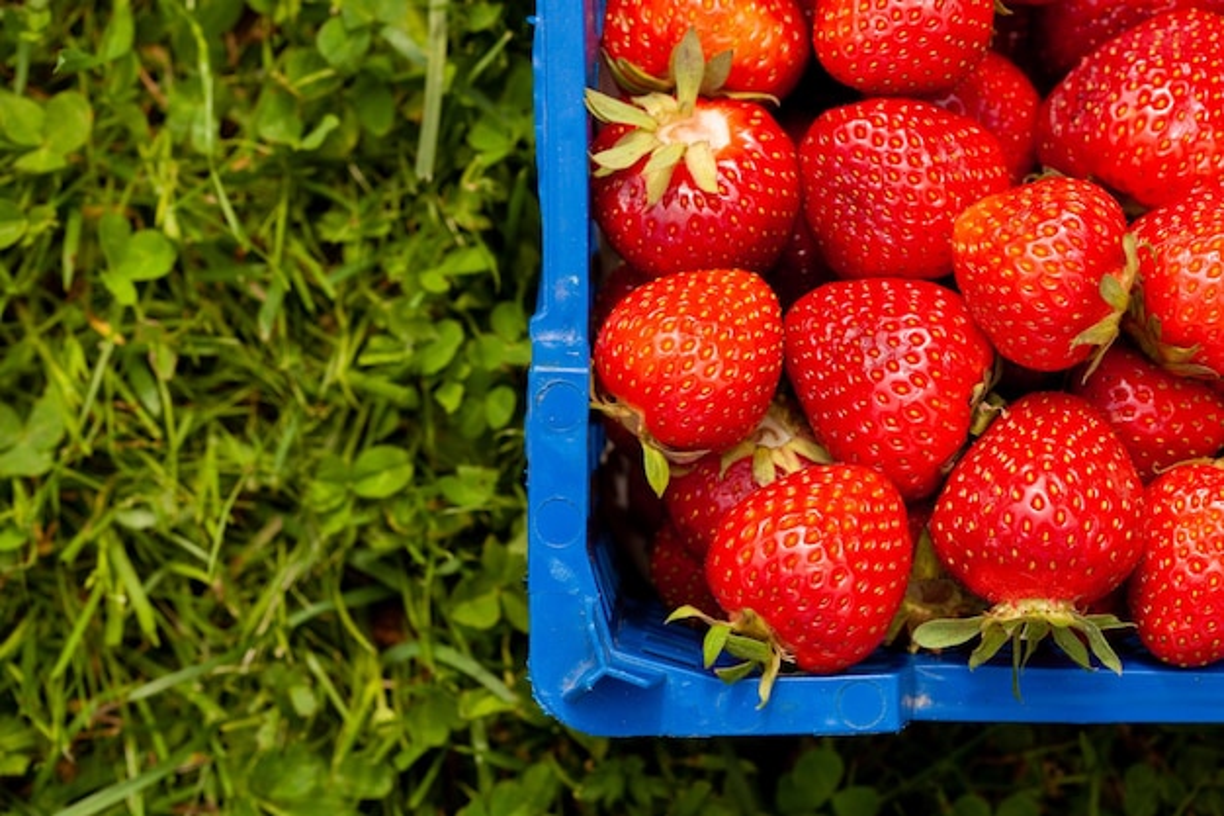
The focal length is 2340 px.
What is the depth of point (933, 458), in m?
0.404
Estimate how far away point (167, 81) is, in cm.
50.3
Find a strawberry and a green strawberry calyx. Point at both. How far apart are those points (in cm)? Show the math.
Strawberry: pixel (1039, 529), depth ~ 38.5 cm
Green strawberry calyx: pixel (1027, 634), depth ~ 39.7 cm
Gap across the image ~ 1.8 cm
Depth gap = 39.7 - 38.5 = 1.2 cm
Distance = sqrt(gap across the image**2 + depth gap**2) = sqrt(1.8**2 + 1.2**2) = 2.2 cm
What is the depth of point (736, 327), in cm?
39.8
